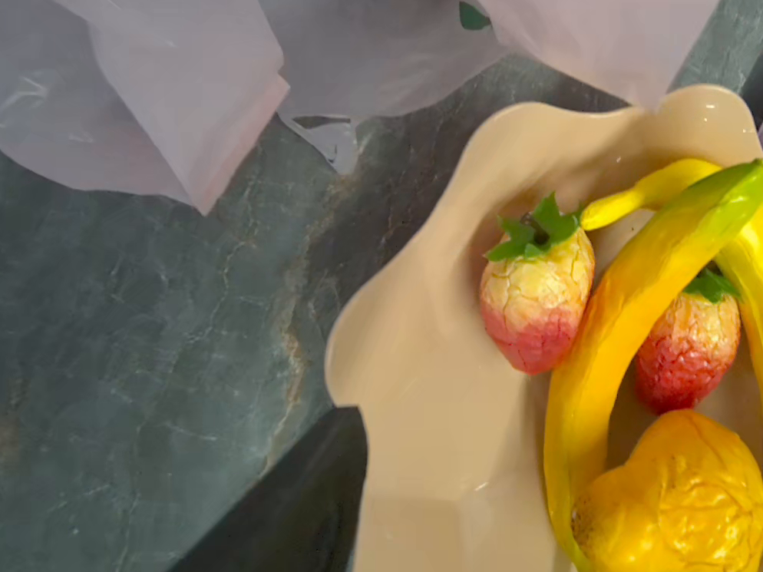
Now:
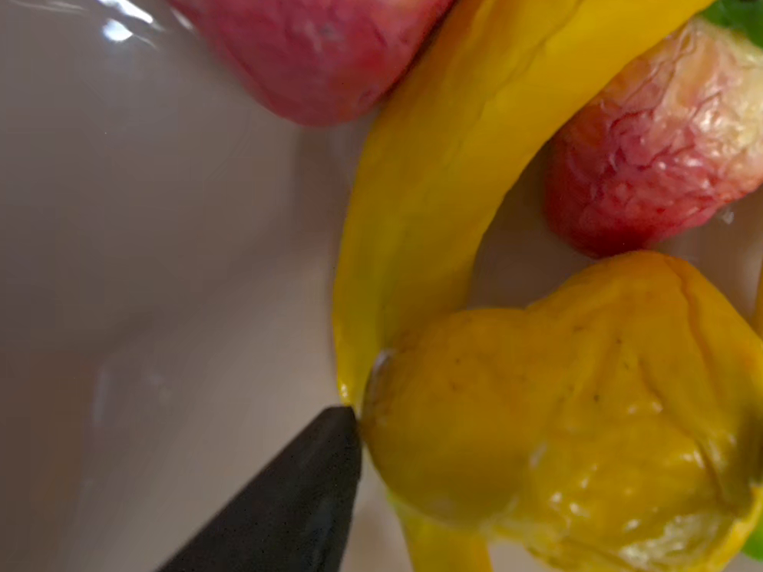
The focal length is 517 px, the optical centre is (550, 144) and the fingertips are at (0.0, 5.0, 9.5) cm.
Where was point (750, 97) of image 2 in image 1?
[710, 320]
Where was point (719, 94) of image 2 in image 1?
[696, 322]
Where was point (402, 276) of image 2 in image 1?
[575, 449]
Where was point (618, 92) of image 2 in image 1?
[655, 330]
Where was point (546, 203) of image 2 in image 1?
[637, 389]
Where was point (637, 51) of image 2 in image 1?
[652, 318]
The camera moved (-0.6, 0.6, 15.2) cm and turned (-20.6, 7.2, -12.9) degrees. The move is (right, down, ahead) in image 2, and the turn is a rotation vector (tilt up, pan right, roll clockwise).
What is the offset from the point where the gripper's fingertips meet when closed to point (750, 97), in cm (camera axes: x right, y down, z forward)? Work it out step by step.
Match in image 1: (710, 320)
Lens distortion: small
Without the rotation = (710, 320) rotated by (20.6, -7.2, 12.9) degrees = (614, 148)
Shift in x = 614 - 750 = -136 px
Pixels from centre = 614 - 550 = 64 px
Depth = (focal length * move right - pixels from centre * move ahead) / shift = (517 * (-0.6) - 64 * 15.2) / (-136) = (-310.2 - 972.8) / (-136) = -1283 / (-136) = 9.4 cm
Right of the camera = (x - centre x) * depth / focal length = (750 - 550) * 9.4 / 517 = 3.6 cm
Down from the camera = (y - centre y) * depth / focal length = (97 - 144) * 9.4 / 517 = -0.9 cm
Offset = (right, down, depth) - fingertips = (3.6, -0.9, 9.4) - (0.0, 5.0, 9.5) = (3.6, -5.9, -0.1) cm
Between the fingers? no
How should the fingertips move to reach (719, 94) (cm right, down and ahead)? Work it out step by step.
Match in image 1: (696, 322)
Lens distortion: small
Without the rotation = (696, 322) rotated by (20.6, -7.2, 12.9) degrees = (602, 147)
Shift in x = 602 - 719 = -117 px
Pixels from centre = 602 - 550 = 52 px
Depth = (focal length * move right - pixels from centre * move ahead) / shift = (517 * (-0.6) - 52 * 15.2) / (-117) = (-310.2 - 790.4) / (-117) = -1100.6 / (-117) = 9.4 cm
Right of the camera = (x - centre x) * depth / focal length = (719 - 550) * 9.4 / 517 = 3.1 cm
Down from the camera = (y - centre y) * depth / focal length = (94 - 144) * 9.4 / 517 = -0.9 cm
Offset = (right, down, depth) - fingertips = (3.1, -0.9, 9.4) - (0.0, 5.0, 9.5) = (3.1, -5.9, -0.1) cm
Between the fingers? no
